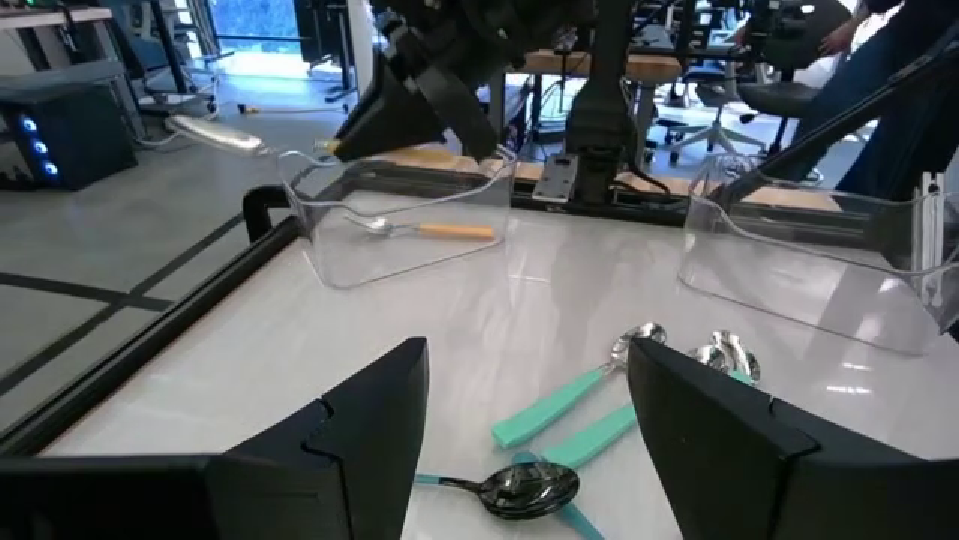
Question: how much sideways and how much vertical for the gripper to target the blue handle seen at (574, 518)
Answer: 1.8 inches right, then 7.6 inches down.

Question: Teleop check — nudging the hand 10 inches forward, would it still be short of the spoon seen at (514, 429)?
Answer: No.

Question: Vertically, in the tool's frame, how far is it from the tool tip's line to the spoon seen at (514, 429)?
Answer: 6.7 inches down.

Question: From the tips of the fingers, how far forward along the approach axis is the blue handle seen at (574, 518)?
Answer: 5.5 inches.

